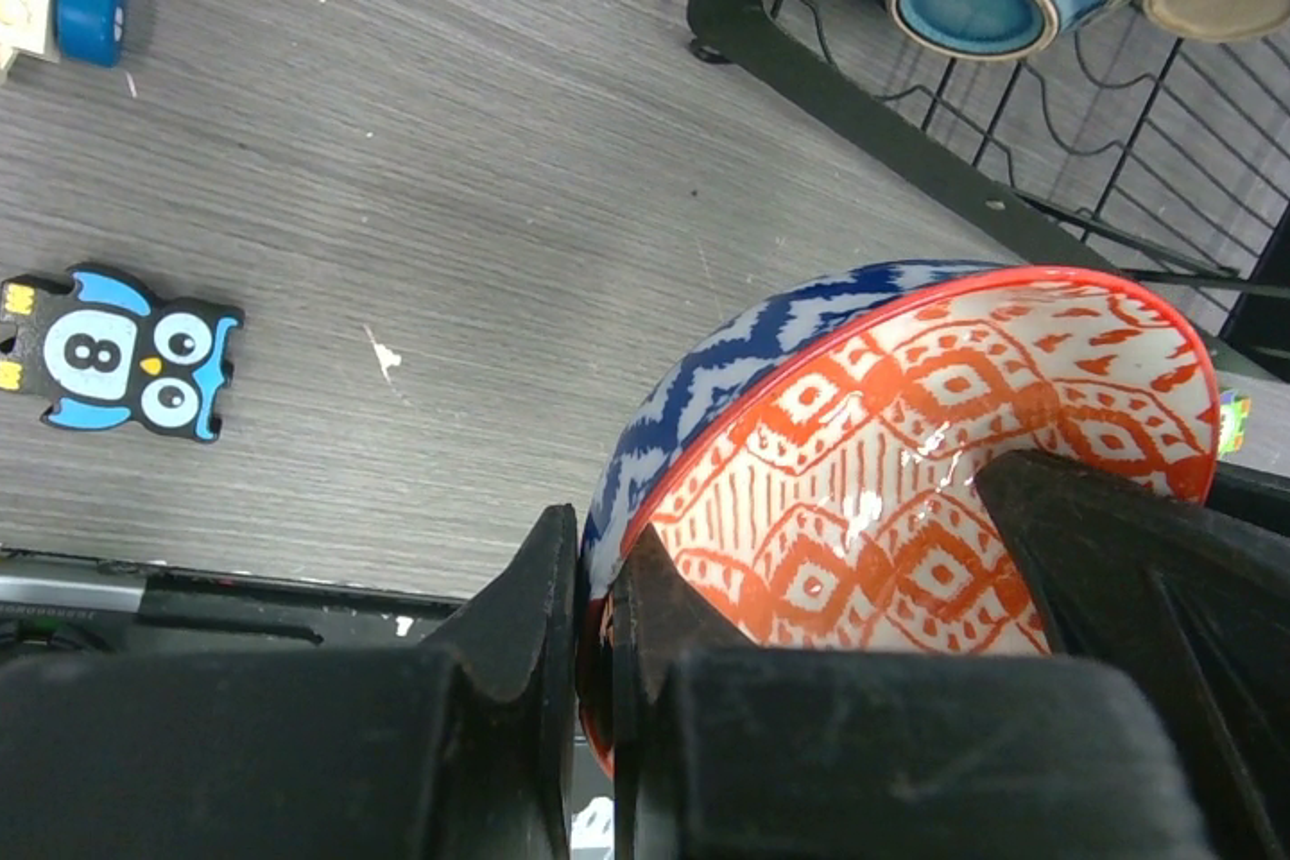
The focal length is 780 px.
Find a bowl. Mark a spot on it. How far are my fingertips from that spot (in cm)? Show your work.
Where the fingertips would meet: at (590, 528), depth ~ 14.9 cm
Bowl: at (817, 430), depth ~ 16.6 cm
Forward = object depth - fingertip depth = 16.6 - 14.9 = 1.7 cm
Right of the fingertips ~ 4.8 cm
Down from the fingertips ~ -1.9 cm
Distance = sqrt(forward**2 + right**2 + down**2) = sqrt(1.7**2 + 4.8**2 + (-1.9)**2) = 5.4 cm
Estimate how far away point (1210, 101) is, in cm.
42.0
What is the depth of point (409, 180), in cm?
29.1
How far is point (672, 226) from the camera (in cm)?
33.6
